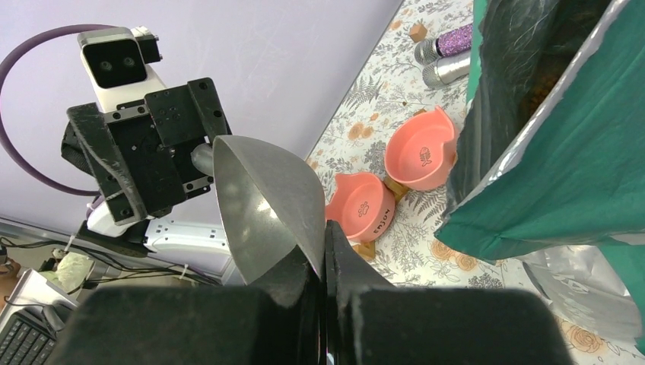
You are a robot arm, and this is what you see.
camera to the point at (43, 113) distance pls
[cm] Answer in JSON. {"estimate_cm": 64.4}
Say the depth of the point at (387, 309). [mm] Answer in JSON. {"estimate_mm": 32}
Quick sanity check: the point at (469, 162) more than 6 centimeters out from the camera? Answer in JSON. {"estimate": true}
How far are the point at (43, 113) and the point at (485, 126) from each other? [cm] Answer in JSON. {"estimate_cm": 82.5}
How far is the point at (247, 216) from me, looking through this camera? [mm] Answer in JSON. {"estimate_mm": 198}
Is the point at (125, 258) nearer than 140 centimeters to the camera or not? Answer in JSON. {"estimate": true}
